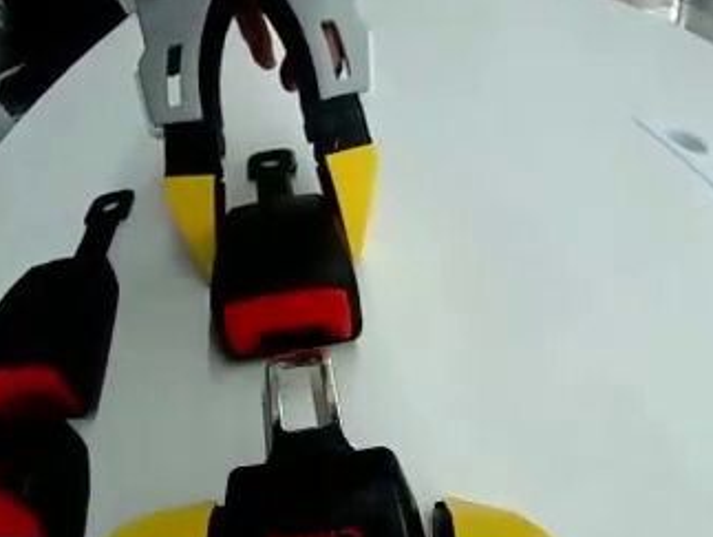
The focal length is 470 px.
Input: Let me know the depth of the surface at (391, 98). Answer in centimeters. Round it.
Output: Roughly 34 centimeters
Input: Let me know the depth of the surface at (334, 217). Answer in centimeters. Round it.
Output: Roughly 19 centimeters
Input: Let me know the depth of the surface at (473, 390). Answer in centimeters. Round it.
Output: Roughly 15 centimeters
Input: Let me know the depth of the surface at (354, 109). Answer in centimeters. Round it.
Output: Roughly 18 centimeters
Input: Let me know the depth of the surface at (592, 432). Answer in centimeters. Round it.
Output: Roughly 14 centimeters
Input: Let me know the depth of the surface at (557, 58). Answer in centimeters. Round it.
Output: Roughly 45 centimeters
